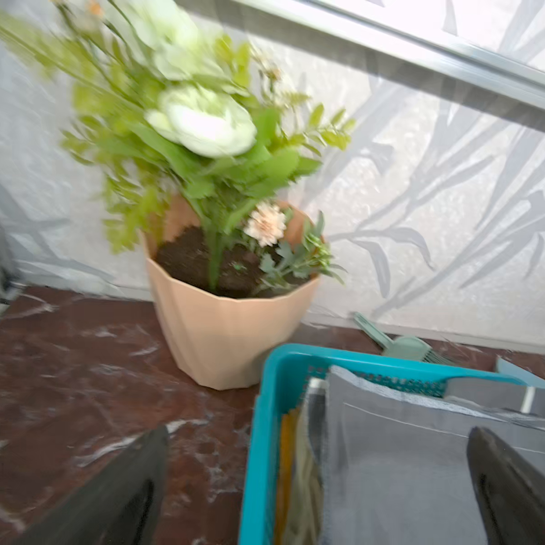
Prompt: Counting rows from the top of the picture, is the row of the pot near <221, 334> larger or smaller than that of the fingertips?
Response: The row number is smaller for the pot near <221, 334>.

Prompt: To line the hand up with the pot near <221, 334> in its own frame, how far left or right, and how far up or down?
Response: Aligning the claw with the pot near <221, 334> in the gripper frame takes 3.5 in left and 3.8 in down.

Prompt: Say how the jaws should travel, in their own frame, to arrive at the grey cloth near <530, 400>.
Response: It's 10.2 in right, 8.1 in down and 7.7 in forward.

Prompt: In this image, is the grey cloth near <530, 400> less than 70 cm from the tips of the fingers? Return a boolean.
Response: True

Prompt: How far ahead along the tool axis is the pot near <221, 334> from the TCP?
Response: Looks like 6.8 in.

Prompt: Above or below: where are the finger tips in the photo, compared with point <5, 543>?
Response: In the photo, the finger tips are above point <5, 543>.

